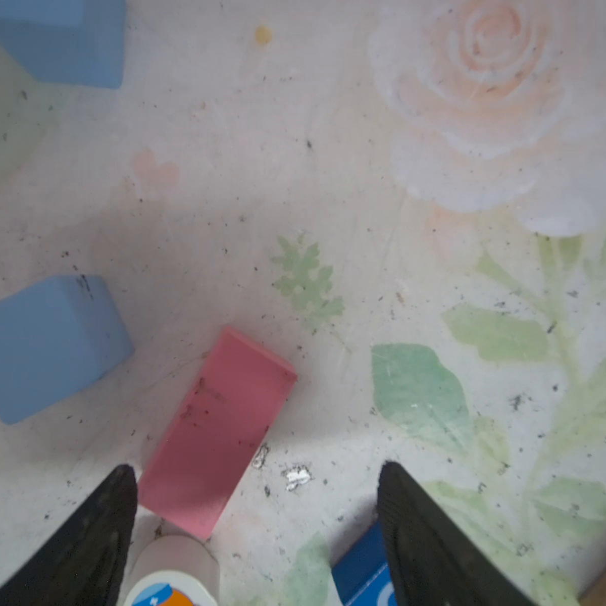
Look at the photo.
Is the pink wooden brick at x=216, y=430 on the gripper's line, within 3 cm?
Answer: yes
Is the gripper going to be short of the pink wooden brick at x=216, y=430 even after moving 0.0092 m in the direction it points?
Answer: yes
